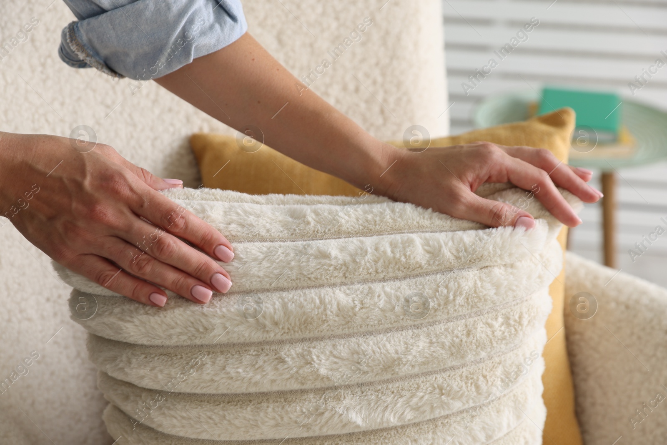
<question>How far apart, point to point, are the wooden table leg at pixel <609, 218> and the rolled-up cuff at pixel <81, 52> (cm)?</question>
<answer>98.0 cm</answer>
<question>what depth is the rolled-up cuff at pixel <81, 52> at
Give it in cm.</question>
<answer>48.9 cm</answer>
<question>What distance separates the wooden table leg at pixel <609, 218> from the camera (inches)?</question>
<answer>47.9 in</answer>
